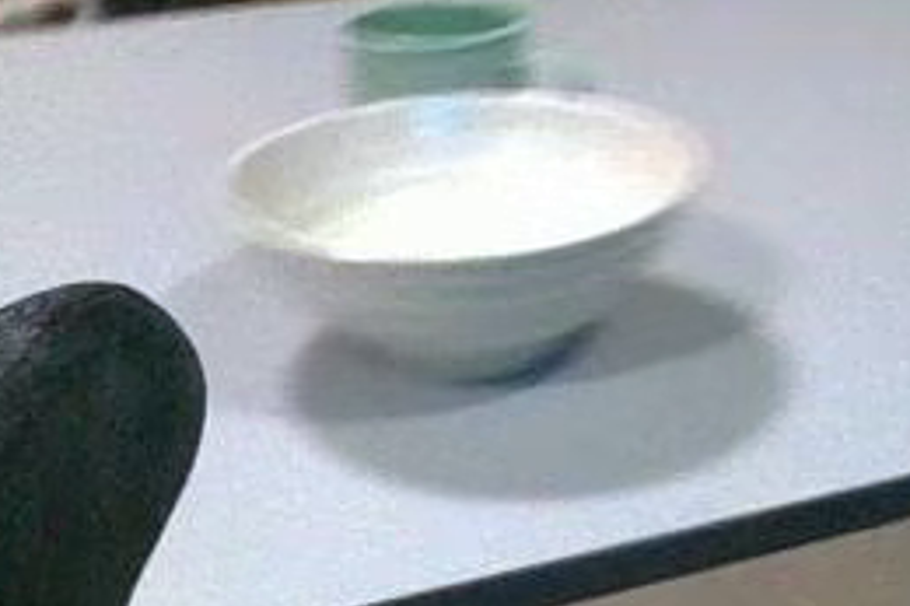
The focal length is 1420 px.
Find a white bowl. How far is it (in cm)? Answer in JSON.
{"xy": [481, 215], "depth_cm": 53.5}
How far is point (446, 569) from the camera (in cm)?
37.4
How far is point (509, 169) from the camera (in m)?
0.538
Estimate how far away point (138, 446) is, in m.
0.093
